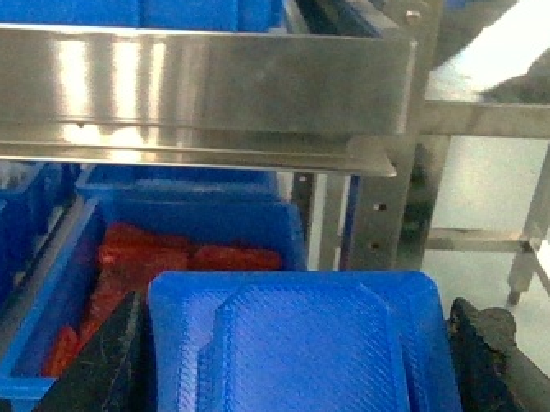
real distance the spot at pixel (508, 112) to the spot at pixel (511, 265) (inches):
45.8
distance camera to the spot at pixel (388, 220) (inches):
27.7
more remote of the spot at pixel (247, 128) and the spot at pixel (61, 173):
spot at pixel (61, 173)
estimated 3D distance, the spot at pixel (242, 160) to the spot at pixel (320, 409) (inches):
16.4
